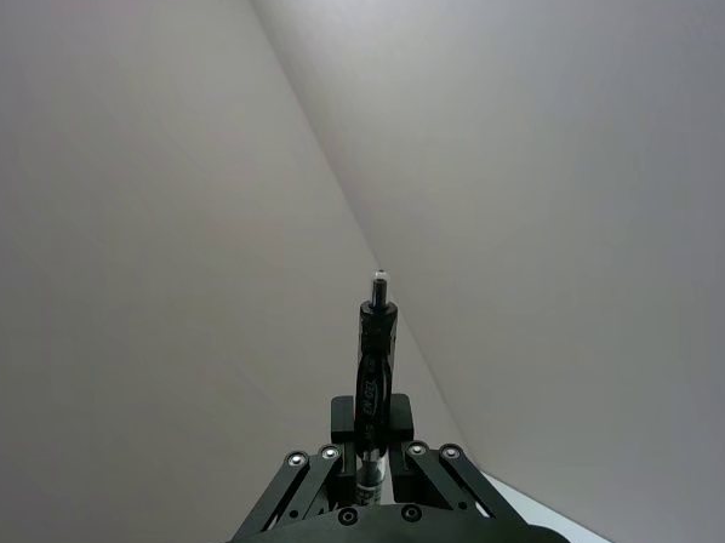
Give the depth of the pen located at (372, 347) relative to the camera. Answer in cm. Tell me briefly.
The pen located at (372, 347) sits about 13.3 centimeters away.
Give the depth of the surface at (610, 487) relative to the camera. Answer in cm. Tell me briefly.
The surface at (610, 487) sits about 52.4 centimeters away.
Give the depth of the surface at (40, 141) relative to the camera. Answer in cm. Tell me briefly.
The surface at (40, 141) sits about 65.7 centimeters away.
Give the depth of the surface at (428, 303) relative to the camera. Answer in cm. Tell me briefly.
The surface at (428, 303) sits about 76.0 centimeters away.
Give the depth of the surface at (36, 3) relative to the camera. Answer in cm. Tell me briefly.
The surface at (36, 3) sits about 65.8 centimeters away.
